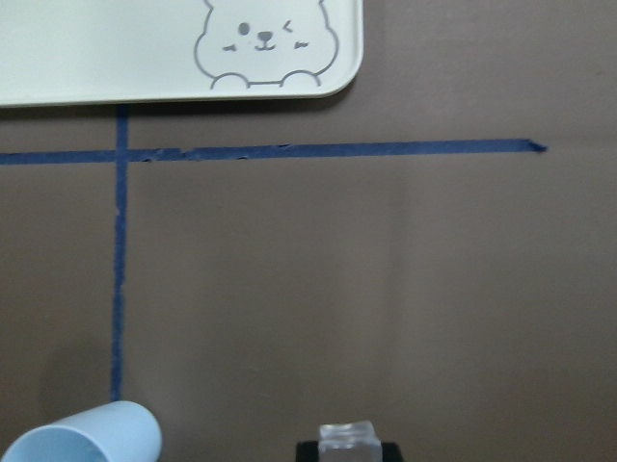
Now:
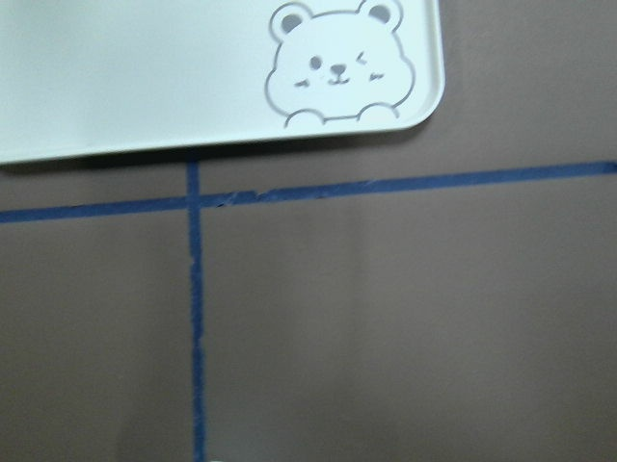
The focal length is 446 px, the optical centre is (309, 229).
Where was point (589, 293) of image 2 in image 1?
out of view
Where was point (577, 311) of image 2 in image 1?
out of view
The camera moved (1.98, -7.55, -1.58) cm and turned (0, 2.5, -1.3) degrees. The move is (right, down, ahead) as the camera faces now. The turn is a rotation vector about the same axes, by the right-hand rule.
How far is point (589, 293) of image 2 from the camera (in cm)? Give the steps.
Match in image 1: out of view, so can't triangulate
Estimated depth ≈ 32.9 cm
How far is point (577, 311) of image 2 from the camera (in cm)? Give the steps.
Match in image 1: out of view, so can't triangulate
Estimated depth ≈ 32.9 cm
